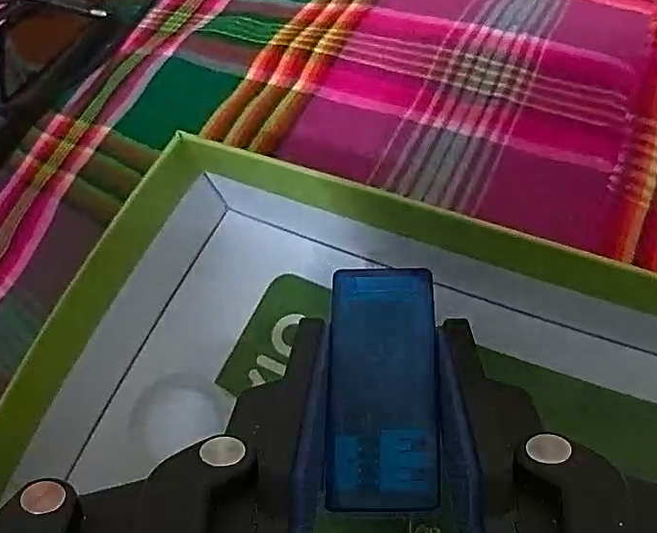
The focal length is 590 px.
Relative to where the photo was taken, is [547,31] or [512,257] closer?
[512,257]

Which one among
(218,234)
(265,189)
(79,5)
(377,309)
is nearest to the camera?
(377,309)

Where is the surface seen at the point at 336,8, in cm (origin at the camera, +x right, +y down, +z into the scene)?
(0.2, -9.4, 20.3)

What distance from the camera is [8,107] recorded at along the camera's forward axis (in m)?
0.215

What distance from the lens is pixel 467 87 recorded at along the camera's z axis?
173 millimetres

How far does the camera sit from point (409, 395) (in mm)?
113

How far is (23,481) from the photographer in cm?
13.0

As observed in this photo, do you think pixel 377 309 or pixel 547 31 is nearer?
pixel 377 309

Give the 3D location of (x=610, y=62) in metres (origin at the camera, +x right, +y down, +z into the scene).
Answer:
(0.088, -0.063, 0.163)

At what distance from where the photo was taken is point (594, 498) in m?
0.069

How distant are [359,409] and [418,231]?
4.0cm

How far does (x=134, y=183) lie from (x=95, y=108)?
0.048 metres

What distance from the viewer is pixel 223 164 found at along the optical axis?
5.75 inches

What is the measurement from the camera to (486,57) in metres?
0.174

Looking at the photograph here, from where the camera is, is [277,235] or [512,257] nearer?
[512,257]

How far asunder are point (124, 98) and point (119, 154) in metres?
0.028

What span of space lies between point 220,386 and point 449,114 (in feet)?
0.334

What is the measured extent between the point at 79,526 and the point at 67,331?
69 millimetres

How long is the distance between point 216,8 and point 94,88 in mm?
60

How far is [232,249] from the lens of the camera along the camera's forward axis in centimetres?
16.5

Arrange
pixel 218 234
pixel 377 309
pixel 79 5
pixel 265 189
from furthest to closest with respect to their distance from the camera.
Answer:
pixel 79 5
pixel 218 234
pixel 265 189
pixel 377 309

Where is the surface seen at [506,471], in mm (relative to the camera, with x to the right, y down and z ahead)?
(24, 30, 78)

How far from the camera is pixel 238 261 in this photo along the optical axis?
163mm
